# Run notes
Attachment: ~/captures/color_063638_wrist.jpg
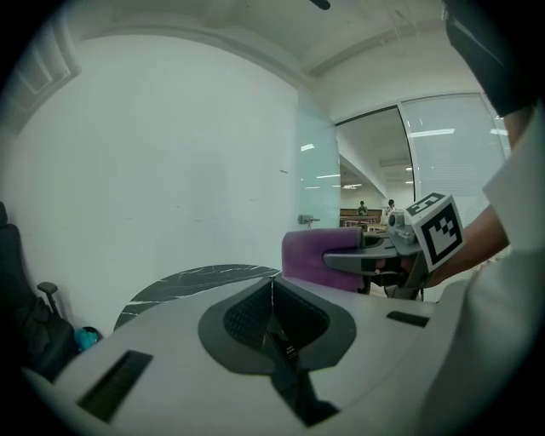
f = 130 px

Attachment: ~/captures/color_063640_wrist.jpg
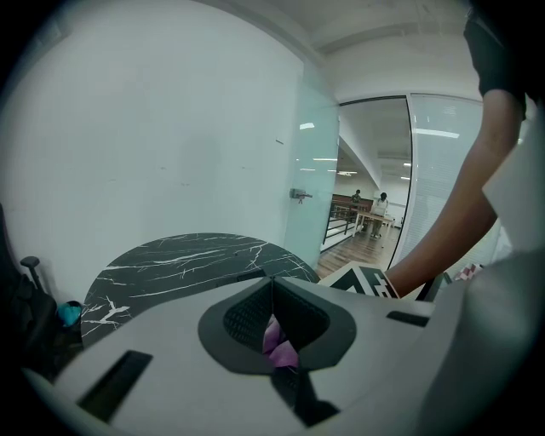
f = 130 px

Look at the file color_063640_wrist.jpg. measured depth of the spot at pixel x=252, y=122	77 cm.
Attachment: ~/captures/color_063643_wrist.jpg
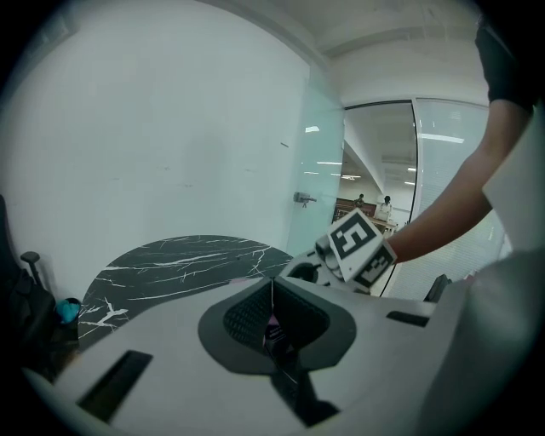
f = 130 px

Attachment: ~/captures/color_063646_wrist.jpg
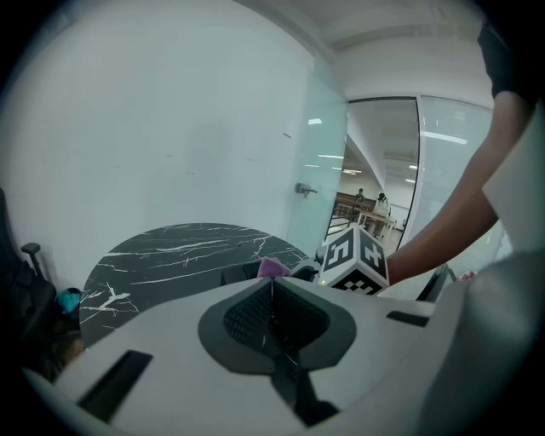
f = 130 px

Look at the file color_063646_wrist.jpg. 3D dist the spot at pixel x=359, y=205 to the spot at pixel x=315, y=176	363 cm.
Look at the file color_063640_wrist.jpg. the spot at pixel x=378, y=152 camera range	333 cm.
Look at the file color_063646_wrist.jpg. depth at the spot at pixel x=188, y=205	65 cm.
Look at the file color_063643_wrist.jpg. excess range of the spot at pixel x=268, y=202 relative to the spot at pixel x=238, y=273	53 cm.
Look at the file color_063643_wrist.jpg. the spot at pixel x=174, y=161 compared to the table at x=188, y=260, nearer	The table at x=188, y=260.
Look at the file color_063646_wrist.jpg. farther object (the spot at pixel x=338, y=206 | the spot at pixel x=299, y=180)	The spot at pixel x=338, y=206.
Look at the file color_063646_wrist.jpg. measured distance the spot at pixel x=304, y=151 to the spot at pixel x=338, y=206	330 cm.
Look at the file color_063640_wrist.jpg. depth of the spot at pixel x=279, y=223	112 cm.
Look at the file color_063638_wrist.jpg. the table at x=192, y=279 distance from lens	54 cm.
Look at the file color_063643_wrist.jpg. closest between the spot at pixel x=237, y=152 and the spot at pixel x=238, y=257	The spot at pixel x=238, y=257.
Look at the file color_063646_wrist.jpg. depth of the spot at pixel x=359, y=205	384 cm.
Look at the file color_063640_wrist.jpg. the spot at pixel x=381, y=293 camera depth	9 cm.
